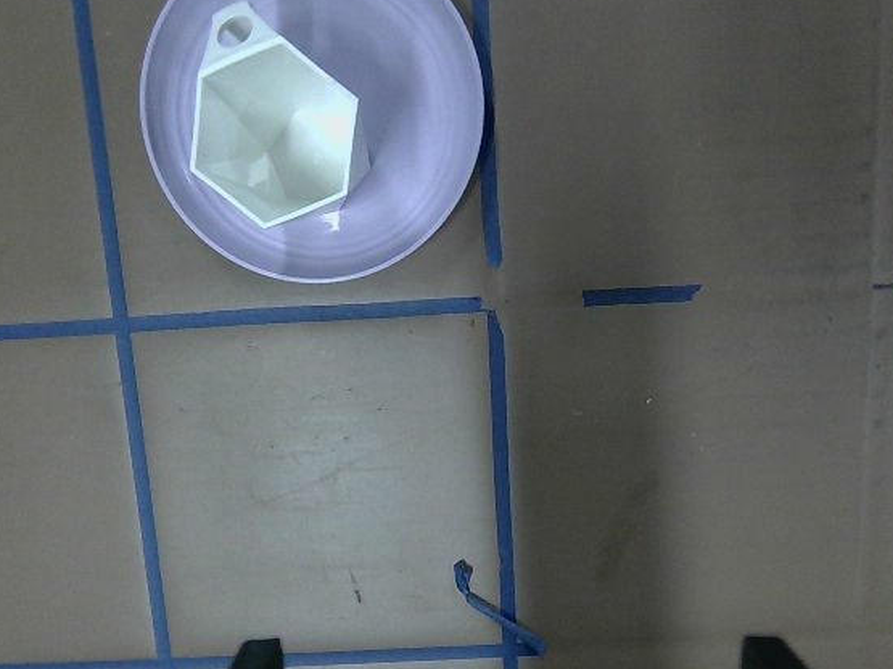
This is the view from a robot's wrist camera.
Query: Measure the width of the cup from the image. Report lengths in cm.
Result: around 8cm
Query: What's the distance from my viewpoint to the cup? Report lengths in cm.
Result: around 45cm
